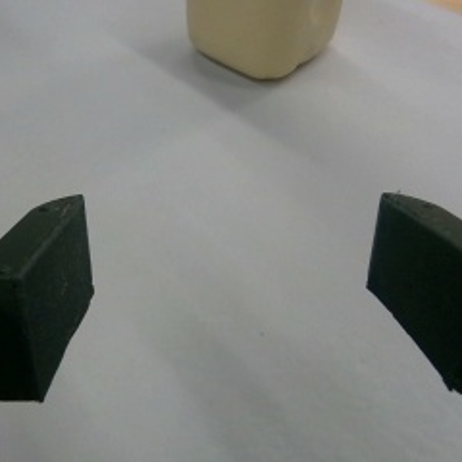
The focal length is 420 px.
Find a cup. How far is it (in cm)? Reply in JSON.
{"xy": [260, 31], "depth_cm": 24.2}
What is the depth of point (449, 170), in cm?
22.7
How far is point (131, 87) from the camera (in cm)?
27.6
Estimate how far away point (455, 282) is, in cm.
7.9
